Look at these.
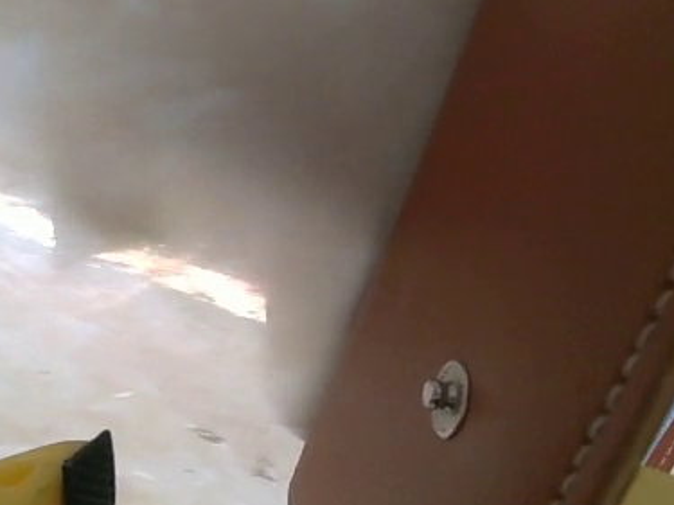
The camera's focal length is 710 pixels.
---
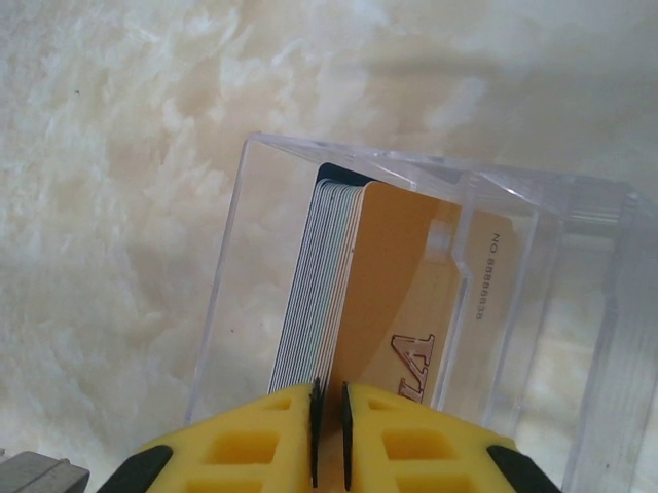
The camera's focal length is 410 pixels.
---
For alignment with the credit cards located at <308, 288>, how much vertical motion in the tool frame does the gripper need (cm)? up 2.4 cm
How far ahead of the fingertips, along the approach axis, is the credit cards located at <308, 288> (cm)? approx. 1.2 cm
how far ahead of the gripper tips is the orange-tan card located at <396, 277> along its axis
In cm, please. approx. 1.2 cm
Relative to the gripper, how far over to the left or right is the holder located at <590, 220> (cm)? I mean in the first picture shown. right 2.8 cm
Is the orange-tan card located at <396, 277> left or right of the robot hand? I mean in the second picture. right
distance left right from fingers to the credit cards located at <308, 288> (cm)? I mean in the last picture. left 0.5 cm
